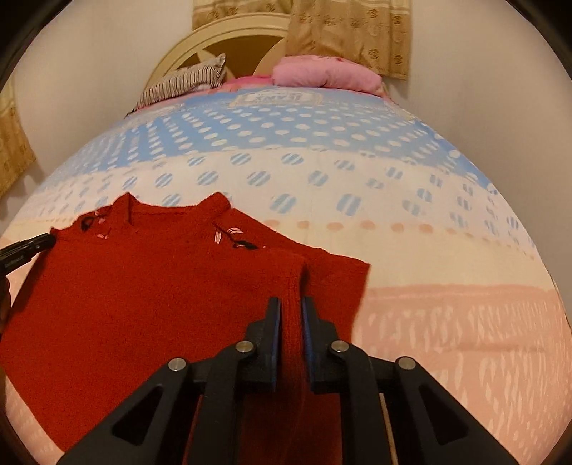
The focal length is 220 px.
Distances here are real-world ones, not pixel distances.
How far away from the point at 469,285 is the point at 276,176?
0.244 meters

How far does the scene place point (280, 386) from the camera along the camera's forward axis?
9.4cm

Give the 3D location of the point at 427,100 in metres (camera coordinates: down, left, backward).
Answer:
(-1.114, -1.064, -1.130)

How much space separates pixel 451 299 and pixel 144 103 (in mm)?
1707

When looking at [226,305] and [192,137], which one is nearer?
[226,305]

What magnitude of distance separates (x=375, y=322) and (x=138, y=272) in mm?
193

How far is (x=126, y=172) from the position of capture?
30.5 centimetres

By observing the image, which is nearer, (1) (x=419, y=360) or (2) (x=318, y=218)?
(1) (x=419, y=360)

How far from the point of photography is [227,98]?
0.668m

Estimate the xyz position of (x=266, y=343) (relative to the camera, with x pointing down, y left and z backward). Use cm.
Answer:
(3.6, 0.8, -7.8)

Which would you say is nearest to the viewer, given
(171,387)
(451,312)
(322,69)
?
(171,387)

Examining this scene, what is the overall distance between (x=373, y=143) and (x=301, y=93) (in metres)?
0.549

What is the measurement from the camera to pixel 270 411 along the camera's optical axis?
87 millimetres

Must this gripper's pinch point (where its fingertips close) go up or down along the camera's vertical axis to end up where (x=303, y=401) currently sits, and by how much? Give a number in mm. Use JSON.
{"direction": "down", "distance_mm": 42}

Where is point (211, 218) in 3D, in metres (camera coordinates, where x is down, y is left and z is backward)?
(-0.027, 0.074, -0.202)

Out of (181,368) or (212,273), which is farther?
(212,273)

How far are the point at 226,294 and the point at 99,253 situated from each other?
16.3 centimetres

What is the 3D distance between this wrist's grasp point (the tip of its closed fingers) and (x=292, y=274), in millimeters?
29

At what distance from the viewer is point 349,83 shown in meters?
0.790

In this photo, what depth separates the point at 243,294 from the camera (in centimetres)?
14.7

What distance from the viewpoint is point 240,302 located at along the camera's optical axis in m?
0.142

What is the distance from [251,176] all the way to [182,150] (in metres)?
0.197

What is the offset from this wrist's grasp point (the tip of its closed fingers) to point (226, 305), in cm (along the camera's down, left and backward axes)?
(0.2, 4.2, -1.1)

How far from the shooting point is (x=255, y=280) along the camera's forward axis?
0.154 m

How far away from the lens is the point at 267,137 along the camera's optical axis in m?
0.354

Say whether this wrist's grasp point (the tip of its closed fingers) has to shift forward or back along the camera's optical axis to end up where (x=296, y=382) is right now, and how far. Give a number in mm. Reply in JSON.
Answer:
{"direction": "back", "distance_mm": 33}

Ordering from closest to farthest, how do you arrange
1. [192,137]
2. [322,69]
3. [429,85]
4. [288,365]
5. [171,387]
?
1. [171,387]
2. [288,365]
3. [192,137]
4. [322,69]
5. [429,85]
